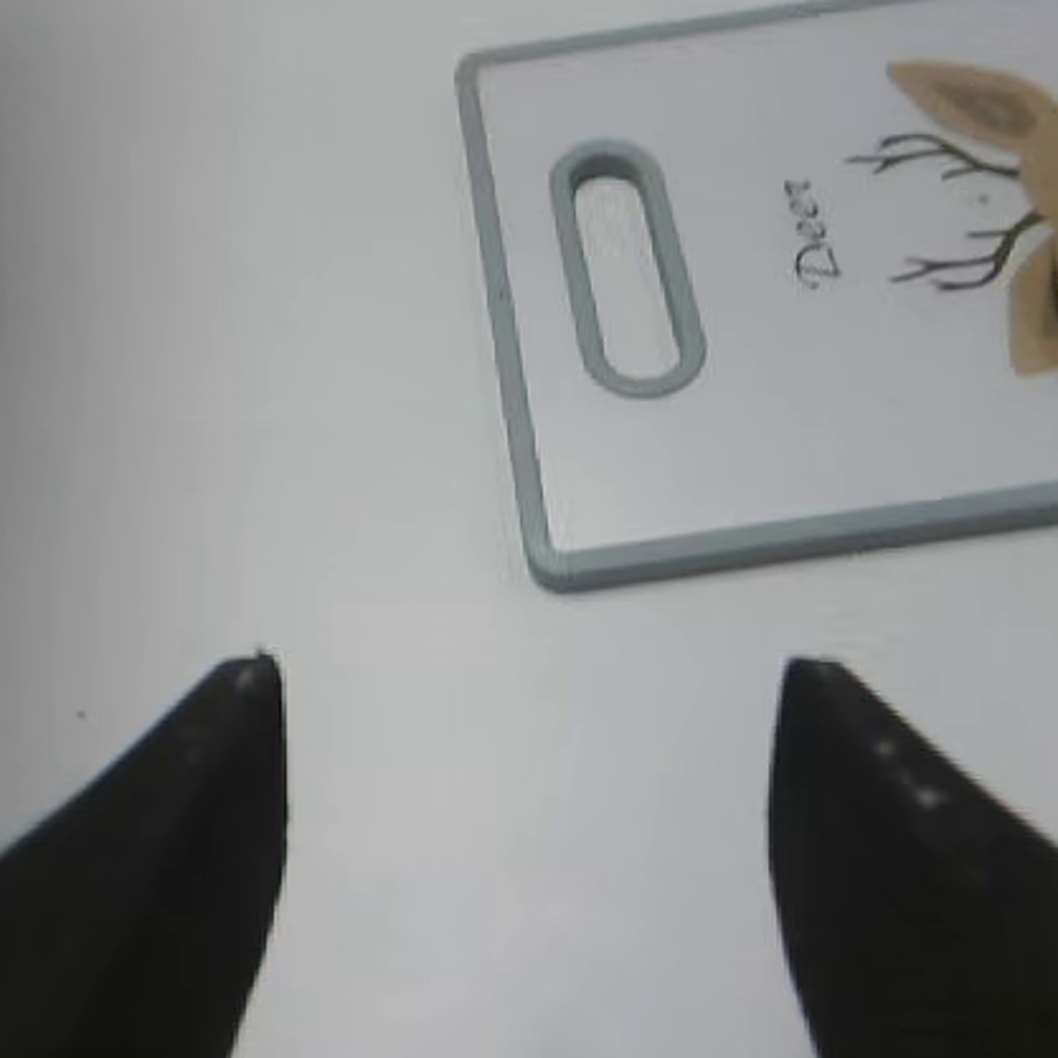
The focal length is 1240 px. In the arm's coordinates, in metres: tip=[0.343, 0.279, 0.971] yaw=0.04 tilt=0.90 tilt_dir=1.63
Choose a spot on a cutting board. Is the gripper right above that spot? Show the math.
Cutting board: pixel (701, 539)
Going straight down, the gripper lands at: (526, 1009)
Offset right in the picture ≈ 0.050 m
Offset up in the picture ≈ 0.122 m
Picture right, in the arm's axes = (cos(yaw), sin(yaw)) = (cos(0.04), sin(0.04)) = (0.999, 0.040)
Picture up, in the arm's axes = (-sin(yaw), cos(yaw)) = (-0.040, 0.999)
Move = offset right × picture right + offset up × picture up = 0.050 × (0.999, 0.040) + 0.122 × (-0.040, 0.999) = (0.045, 0.124) m
New position = tip + move = (0.343, 0.279) + (0.045, 0.124) = (0.388, 0.403) m
Length of the move = √(0.045² + 0.124²) = 0.132 m
Lined up (within 0.02 m)? 0.132 ≥ 0.02, so no
